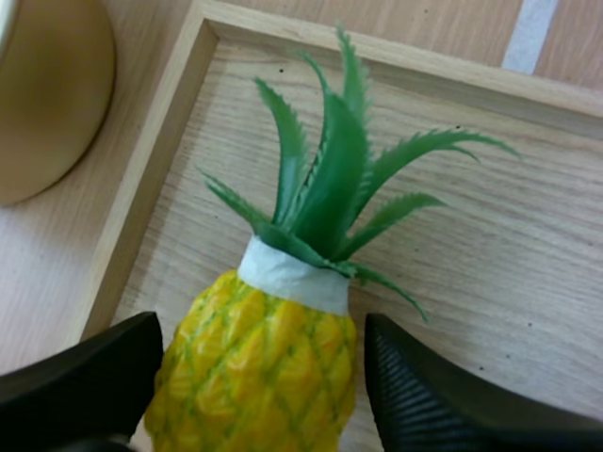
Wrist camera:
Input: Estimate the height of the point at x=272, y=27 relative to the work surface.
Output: 2.4 cm
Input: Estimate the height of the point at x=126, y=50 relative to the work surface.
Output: 0.0 cm
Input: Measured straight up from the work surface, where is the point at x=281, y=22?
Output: 2.4 cm
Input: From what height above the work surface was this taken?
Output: 15.2 cm
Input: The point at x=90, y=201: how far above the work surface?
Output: 0.0 cm
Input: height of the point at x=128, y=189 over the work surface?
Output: 2.4 cm
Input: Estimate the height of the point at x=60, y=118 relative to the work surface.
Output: 2.9 cm
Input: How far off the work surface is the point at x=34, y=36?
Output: 5.4 cm
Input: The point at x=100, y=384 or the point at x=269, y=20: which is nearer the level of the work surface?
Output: the point at x=269, y=20
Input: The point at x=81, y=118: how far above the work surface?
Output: 1.8 cm
